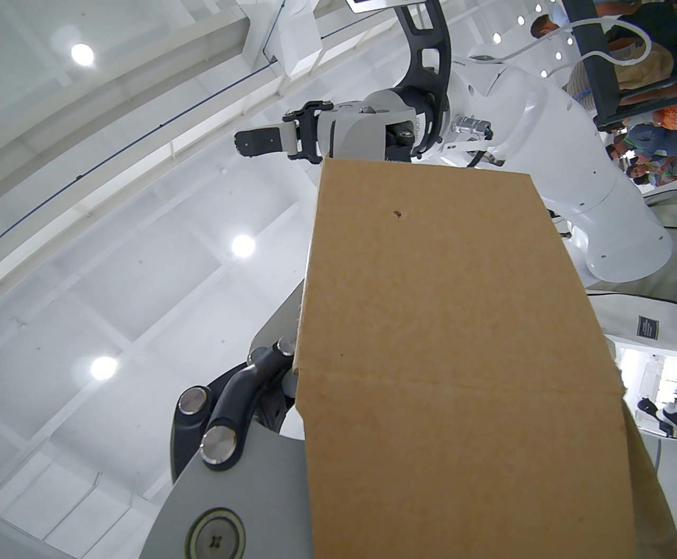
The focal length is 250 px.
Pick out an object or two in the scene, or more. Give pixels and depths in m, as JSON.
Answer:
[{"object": "carton", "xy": [449, 344], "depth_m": 0.055}]

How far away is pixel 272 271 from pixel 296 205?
3.354ft

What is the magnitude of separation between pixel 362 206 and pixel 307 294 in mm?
36

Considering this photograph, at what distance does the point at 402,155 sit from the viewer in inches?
7.27

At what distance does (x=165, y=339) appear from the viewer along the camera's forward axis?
133.02 inches

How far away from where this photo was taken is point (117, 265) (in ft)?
10.210

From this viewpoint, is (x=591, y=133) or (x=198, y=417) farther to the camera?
(x=591, y=133)

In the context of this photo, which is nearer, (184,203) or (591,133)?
(591,133)

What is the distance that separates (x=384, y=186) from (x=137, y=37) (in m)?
3.816

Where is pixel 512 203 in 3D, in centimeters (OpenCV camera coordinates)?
(6.2, -2.2, 8.1)

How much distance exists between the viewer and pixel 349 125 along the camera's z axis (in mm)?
165

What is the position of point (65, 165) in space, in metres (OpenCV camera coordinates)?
(-2.809, -1.130, 2.560)

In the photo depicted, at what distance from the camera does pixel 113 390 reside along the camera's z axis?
10.489ft

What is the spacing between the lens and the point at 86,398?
308.3 cm

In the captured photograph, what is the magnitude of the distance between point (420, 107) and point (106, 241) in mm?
3995

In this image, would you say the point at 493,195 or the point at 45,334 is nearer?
the point at 493,195

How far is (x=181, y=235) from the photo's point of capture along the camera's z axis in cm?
331.8

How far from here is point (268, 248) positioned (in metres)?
3.689
